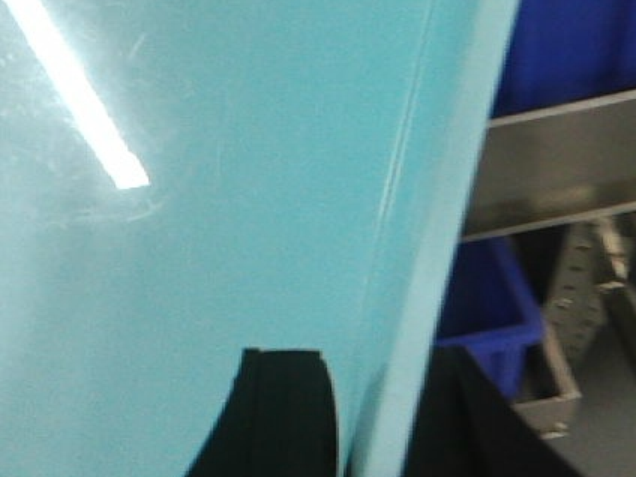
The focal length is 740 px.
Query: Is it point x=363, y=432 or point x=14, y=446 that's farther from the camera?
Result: point x=14, y=446
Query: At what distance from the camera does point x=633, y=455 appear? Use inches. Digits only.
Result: 45.2
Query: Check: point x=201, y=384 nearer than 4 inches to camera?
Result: no
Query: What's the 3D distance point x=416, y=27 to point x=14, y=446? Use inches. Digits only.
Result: 5.5
